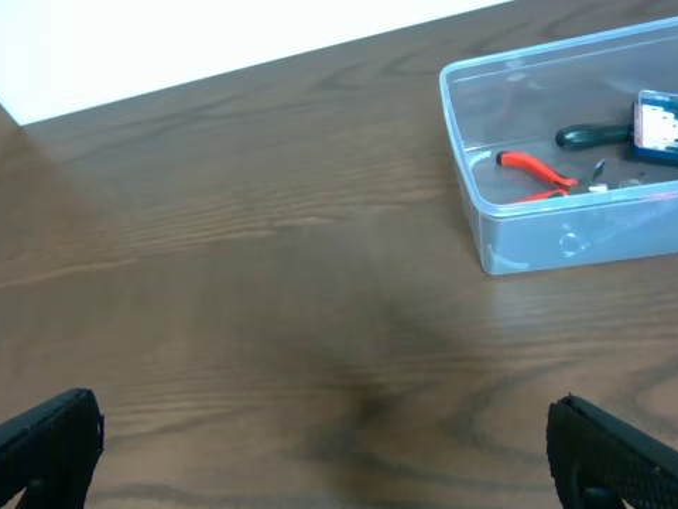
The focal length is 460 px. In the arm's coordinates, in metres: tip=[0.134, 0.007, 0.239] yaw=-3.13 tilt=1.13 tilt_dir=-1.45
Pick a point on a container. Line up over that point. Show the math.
Container: pixel (671, 209)
Where the gripper would land: below the image
Error right in the image ≈ 0.205 m
Error up in the image ≈ 0.190 m
Image right, in the arm's axes = (cos(yaw), sin(yaw)) = (cos(-3.13), sin(-3.13)) = (-1.000, -0.012)
Image up, in the arm's axes = (-sin(yaw), cos(yaw)) = (0.012, -1.000)
Move = error right · image right + error up · image up = 0.205 · (-1.000, -0.012) + 0.190 · (0.012, -1.000) = (-0.203, -0.192) m
Target = tip + move = (0.134, 0.007) + (-0.203, -0.192) = (-0.069, -0.185) m
Length of the move = √((-0.203)² + (-0.192)²) = 0.279 m
Lined up before moving (within 0.02 m)? 0.279 ≥ 0.02, so no
